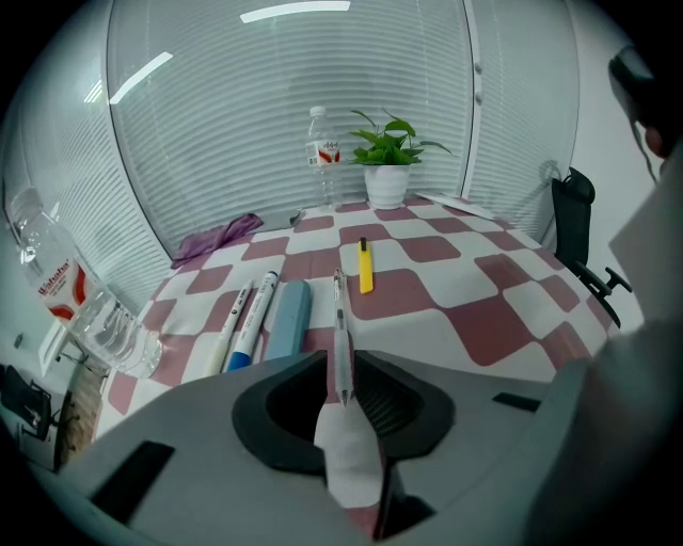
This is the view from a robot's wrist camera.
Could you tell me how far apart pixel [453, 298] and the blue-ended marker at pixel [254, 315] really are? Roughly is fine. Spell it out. Two hundred nine millimetres.
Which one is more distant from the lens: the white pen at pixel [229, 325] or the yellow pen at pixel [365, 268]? The yellow pen.
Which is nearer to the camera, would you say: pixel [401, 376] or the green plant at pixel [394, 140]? Pixel [401, 376].
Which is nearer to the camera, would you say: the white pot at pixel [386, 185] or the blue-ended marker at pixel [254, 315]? The blue-ended marker.
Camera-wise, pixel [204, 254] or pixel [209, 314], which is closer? Pixel [209, 314].
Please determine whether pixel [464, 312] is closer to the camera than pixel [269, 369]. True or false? False.
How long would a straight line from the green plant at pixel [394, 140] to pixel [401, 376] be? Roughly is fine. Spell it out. Three hundred seventy-eight millimetres.
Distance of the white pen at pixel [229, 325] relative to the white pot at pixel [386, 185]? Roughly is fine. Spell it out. Three hundred fifty-nine millimetres.
